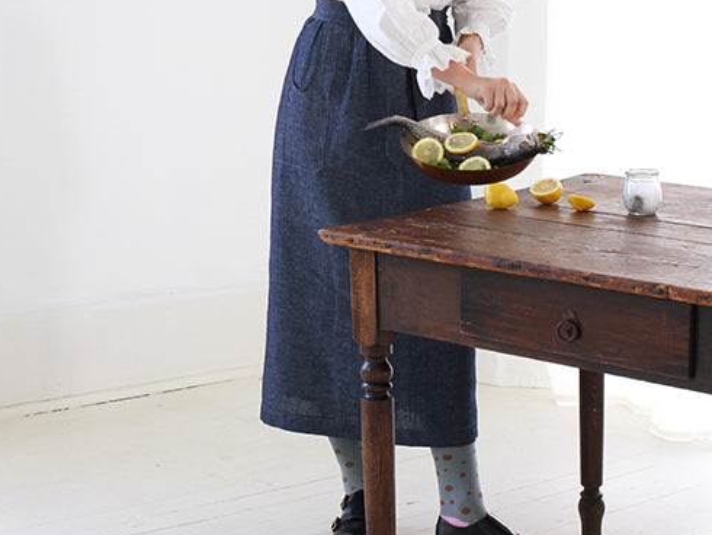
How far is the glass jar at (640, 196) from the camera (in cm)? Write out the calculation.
Endpoints: (642, 169), (642, 217)
True size ≈ 8.1 cm
Size in pixels = 217 − 169 = 48 px
Focal length ≈ 1510 px
Depth = focal length × true size / size in pixels = 1510 × 8.1 / 48 = 254.8 cm
